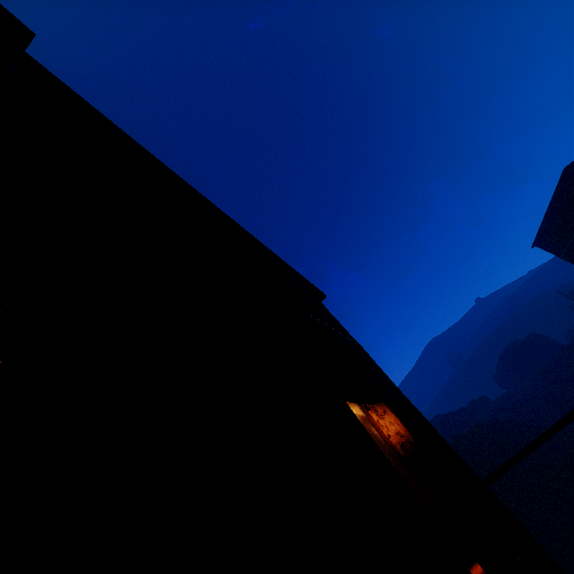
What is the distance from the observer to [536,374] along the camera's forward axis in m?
37.8

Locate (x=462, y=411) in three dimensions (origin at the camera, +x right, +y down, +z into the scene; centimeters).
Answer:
(2629, 1862, 4303)

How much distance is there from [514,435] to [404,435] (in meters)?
31.3

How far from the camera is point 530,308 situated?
6569 centimetres

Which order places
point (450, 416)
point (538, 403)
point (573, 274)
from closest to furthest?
point (538, 403) < point (450, 416) < point (573, 274)

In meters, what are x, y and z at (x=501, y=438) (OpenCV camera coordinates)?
(19.26, 13.55, 25.73)

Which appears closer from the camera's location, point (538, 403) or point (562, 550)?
point (562, 550)

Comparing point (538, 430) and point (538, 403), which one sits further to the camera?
point (538, 403)

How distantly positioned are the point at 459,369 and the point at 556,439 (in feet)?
188

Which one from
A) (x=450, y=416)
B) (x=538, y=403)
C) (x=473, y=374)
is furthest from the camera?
(x=473, y=374)

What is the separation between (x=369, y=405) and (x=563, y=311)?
78.3m

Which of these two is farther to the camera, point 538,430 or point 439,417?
point 439,417

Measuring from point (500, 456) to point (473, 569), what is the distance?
84.3ft

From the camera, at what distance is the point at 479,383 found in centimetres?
6738

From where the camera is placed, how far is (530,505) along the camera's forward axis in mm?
18047

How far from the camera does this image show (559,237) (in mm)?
22031

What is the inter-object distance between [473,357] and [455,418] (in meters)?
37.9

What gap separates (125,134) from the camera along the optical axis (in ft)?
13.4

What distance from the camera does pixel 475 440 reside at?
26.7m

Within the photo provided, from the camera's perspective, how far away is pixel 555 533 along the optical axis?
1616 centimetres

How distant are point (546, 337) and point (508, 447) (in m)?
31.9

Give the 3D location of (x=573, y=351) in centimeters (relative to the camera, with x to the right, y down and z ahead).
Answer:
(3457, 774, 3462)

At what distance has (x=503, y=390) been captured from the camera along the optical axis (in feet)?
198
